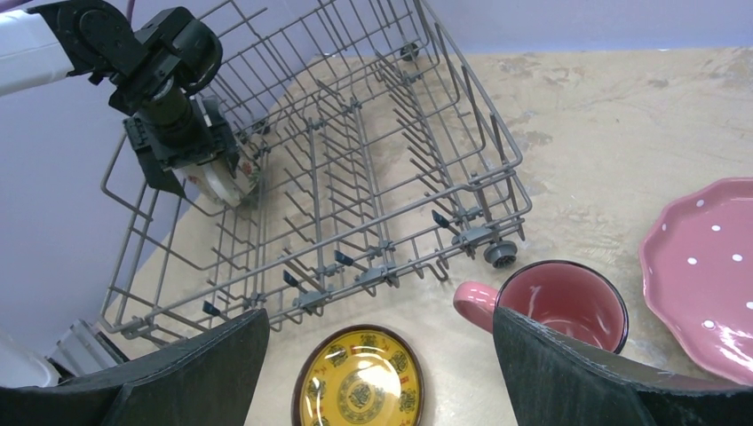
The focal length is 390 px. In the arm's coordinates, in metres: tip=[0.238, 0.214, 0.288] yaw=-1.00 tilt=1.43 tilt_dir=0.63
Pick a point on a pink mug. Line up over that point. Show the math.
Pink mug: at (559, 306)
Spot straight below the gripper: below the image
Offset right in the image ≈ 0.077 m
Offset up in the image ≈ 0.074 m
Image right, in the arm's axes = (cos(yaw), sin(yaw)) = (cos(-1.00), sin(-1.00)) = (0.540, -0.841)
Image up, in the arm's axes = (-sin(yaw), cos(yaw)) = (0.841, 0.540)
Move = offset right * image right + offset up * image up = 0.077 * (0.540, -0.841) + 0.074 * (0.841, 0.540) = (0.104, -0.025) m
Goal = tip + move = (0.238, 0.214) + (0.104, -0.025) = (0.342, 0.189) m
Length of the move = sqrt(0.104^2 + (-0.025)^2) = 0.107 m
Already lined up (within 0.02 m)? 0.107 >= 0.02, so no
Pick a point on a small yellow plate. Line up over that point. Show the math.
Small yellow plate: at (360, 386)
Spot straight below the gripper: below the image
Offset right in the image ≈ -0.137 m
Offset up in the image ≈ 0.057 m
Image right, in the arm's axes = (cos(yaw), sin(yaw)) = (cos(-1.00), sin(-1.00)) = (0.540, -0.841)
Image up, in the arm's axes = (-sin(yaw), cos(yaw)) = (0.841, 0.540)
Move = offset right * image right + offset up * image up = -0.137 * (0.540, -0.841) + 0.057 * (0.841, 0.540) = (-0.026, 0.146) m
Goal = tip + move = (0.238, 0.214) + (-0.026, 0.146) = (0.212, 0.360) m
Length of the move = sqrt((-0.026)^2 + 0.146^2) = 0.148 m
Already lined up (within 0.02 m)? 0.148 >= 0.02, so no
